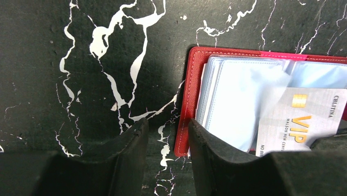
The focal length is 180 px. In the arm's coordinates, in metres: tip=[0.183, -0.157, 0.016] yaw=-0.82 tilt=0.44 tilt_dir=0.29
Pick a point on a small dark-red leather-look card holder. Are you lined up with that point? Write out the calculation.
Small dark-red leather-look card holder: at (191, 81)
Where the gripper would land: (166, 118)
Offset right in the image ~ 0.019 m
Offset up in the image ~ 0.034 m
Image right, in the arm's axes = (cos(yaw), sin(yaw)) = (cos(-0.82), sin(-0.82)) = (0.682, -0.731)
Image up, in the arm's axes = (-sin(yaw), cos(yaw)) = (0.731, 0.682)
Move = offset right * image right + offset up * image up = 0.019 * (0.682, -0.731) + 0.034 * (0.731, 0.682) = (0.038, 0.009) m
Goal = tip + move = (0.183, -0.157) + (0.038, 0.009) = (0.221, -0.148) m
Length of the move = sqrt(0.038**2 + 0.009**2) = 0.039 m
Lined up (within 0.02 m)? 0.039 >= 0.02, so no
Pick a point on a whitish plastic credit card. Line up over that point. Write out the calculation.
Whitish plastic credit card: at (304, 118)
Where the gripper would land: (166, 118)
Offset right in the image ~ 0.108 m
Offset up in the image ~ 0.006 m
Image right, in the arm's axes = (cos(yaw), sin(yaw)) = (cos(-0.82), sin(-0.82)) = (0.682, -0.731)
Image up, in the arm's axes = (-sin(yaw), cos(yaw)) = (0.731, 0.682)
Move = offset right * image right + offset up * image up = 0.108 * (0.682, -0.731) + 0.006 * (0.731, 0.682) = (0.078, -0.075) m
Goal = tip + move = (0.183, -0.157) + (0.078, -0.075) = (0.261, -0.232) m
Length of the move = sqrt(0.078**2 + (-0.075)**2) = 0.108 m
Already lined up (within 0.02 m)? 0.108 >= 0.02, so no
